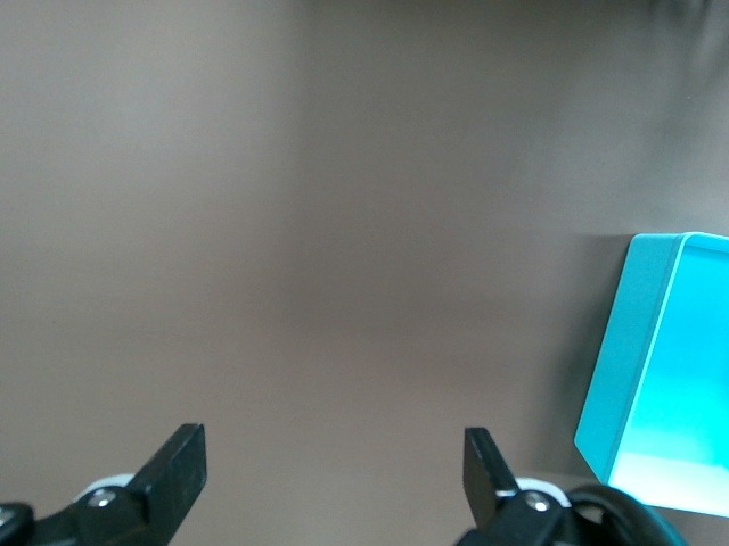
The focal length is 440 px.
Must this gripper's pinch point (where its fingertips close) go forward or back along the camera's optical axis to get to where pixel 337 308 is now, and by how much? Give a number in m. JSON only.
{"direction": "forward", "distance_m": 0.398}

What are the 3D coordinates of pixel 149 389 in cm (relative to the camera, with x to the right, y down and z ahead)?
(-28.5, 15.0, 57.3)

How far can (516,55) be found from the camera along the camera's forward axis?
1.692ft

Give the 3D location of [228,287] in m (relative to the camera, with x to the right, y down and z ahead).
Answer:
(-0.174, 0.016, 0.553)

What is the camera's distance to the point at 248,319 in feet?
1.839

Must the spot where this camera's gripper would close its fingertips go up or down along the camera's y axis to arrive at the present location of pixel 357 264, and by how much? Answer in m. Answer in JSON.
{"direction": "up", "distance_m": 0.073}

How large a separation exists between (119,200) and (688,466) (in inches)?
32.88

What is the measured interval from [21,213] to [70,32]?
22.0 cm

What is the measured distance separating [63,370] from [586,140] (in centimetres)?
72.2

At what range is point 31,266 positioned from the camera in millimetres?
541

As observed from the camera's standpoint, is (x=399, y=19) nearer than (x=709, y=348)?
Yes

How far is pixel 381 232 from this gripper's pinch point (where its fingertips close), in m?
0.400

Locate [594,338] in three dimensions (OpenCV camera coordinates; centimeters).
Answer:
(30.0, 8.4, 58.1)

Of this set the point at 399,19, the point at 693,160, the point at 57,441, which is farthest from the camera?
the point at 57,441

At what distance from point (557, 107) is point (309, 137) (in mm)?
301

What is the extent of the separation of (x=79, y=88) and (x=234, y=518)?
586mm

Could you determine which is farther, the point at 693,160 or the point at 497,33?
the point at 693,160

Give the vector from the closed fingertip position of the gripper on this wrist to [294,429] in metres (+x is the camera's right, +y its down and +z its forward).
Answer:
(-0.087, 0.148, 0.425)

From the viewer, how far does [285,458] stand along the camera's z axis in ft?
1.955

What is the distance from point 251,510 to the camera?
0.608 metres

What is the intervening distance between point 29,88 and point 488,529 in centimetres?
64.6

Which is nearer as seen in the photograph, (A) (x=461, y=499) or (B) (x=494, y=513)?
(B) (x=494, y=513)

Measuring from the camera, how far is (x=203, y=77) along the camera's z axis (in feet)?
1.670

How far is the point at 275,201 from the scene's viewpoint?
536 mm

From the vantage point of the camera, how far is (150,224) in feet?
1.759

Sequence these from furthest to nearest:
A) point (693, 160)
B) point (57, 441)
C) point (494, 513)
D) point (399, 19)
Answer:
point (57, 441)
point (693, 160)
point (399, 19)
point (494, 513)

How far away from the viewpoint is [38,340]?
557 millimetres
